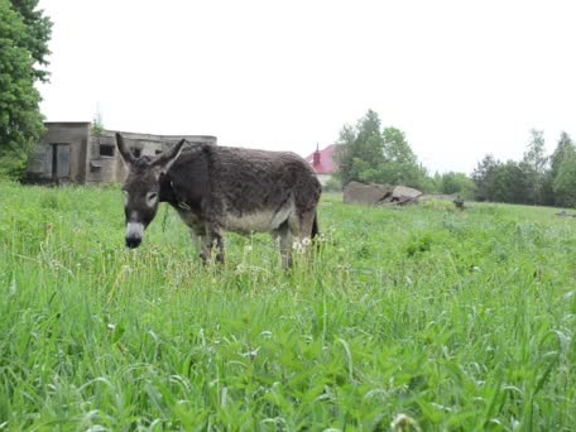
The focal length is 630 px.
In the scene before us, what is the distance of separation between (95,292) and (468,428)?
118 inches

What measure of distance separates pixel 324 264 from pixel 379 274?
20.5 inches

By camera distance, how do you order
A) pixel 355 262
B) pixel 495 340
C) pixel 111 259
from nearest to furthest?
pixel 495 340, pixel 111 259, pixel 355 262

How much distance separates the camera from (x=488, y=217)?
65.5 ft

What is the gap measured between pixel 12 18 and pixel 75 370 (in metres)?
35.1

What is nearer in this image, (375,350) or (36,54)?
(375,350)

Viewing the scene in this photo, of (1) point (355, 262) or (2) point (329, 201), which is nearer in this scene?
(1) point (355, 262)

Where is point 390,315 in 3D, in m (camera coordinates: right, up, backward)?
(0.66, -0.64, -4.12)

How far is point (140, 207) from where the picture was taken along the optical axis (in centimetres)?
669

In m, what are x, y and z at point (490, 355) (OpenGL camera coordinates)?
(1.10, -0.76, -3.50)

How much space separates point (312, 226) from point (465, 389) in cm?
609

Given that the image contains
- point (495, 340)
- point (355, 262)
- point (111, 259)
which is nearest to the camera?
point (495, 340)

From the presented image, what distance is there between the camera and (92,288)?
15.4 ft

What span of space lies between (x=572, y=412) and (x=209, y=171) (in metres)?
5.48

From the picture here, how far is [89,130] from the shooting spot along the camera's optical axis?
3653cm

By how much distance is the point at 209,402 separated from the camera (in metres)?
2.72

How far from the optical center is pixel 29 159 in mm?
38836

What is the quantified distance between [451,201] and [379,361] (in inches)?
1180

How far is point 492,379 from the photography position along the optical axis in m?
2.83

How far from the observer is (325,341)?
3.61 meters

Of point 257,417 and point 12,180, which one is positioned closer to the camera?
point 257,417

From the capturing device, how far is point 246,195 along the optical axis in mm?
7675

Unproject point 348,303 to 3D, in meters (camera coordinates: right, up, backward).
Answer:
(0.40, -0.59, -4.25)
